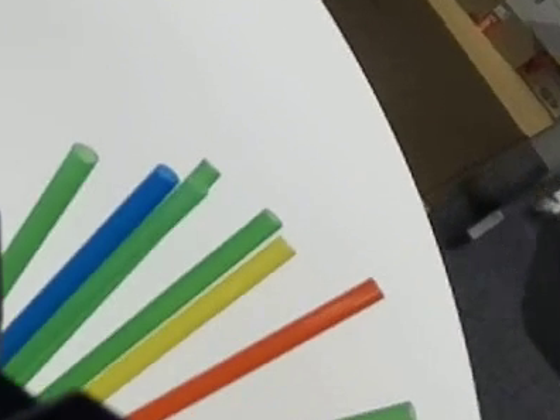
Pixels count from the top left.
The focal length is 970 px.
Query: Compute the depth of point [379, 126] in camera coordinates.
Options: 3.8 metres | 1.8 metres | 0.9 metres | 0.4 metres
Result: 0.9 metres
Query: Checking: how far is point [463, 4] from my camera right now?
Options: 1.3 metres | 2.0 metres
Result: 2.0 metres
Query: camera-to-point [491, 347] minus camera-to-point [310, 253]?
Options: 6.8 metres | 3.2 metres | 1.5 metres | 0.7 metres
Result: 1.5 metres
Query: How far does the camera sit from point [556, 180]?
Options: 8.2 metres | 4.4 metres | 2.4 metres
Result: 2.4 metres
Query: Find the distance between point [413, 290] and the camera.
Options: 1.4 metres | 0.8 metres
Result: 0.8 metres
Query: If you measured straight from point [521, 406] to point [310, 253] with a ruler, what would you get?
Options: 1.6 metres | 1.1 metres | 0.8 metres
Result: 1.6 metres
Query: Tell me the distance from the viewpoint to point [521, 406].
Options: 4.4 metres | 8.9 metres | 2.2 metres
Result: 2.2 metres
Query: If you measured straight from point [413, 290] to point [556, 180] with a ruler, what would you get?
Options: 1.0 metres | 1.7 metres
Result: 1.7 metres
